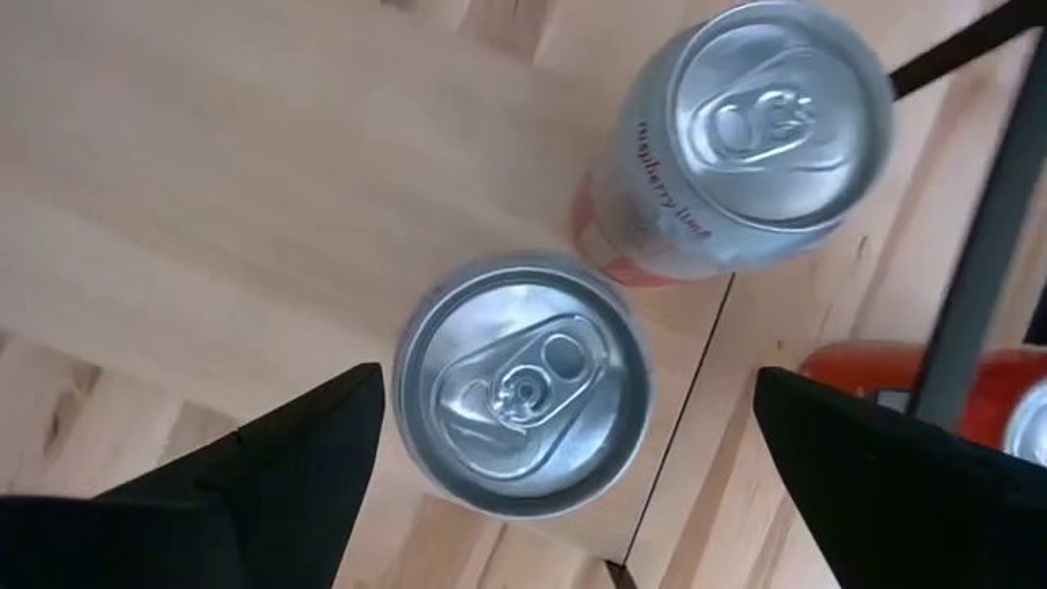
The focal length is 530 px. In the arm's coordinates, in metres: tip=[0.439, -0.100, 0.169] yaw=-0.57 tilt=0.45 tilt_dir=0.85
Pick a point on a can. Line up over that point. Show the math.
Can: at (743, 157)
Where the gripper would land: (578, 381)
Offset right in the picture ≈ 0.037 m
Offset up in the picture ≈ 0.051 m
Picture right, in the arm's axes = (cos(yaw), sin(yaw)) = (cos(-0.57), sin(-0.57)) = (0.842, -0.540)
Picture up, in the arm's axes = (-sin(yaw), cos(yaw)) = (0.540, 0.842)
Move = offset right × picture right + offset up × picture up = 0.037 × (0.842, -0.540) + 0.051 × (0.540, 0.842) = (0.059, 0.023) m
New position = tip + move = (0.439, -0.100) + (0.059, 0.023) = (0.498, -0.077) m
Length of the move = √(0.059² + 0.023²) = 0.063 m
Lined up before moving (within 0.02 m)? 0.063 ≥ 0.02, so no
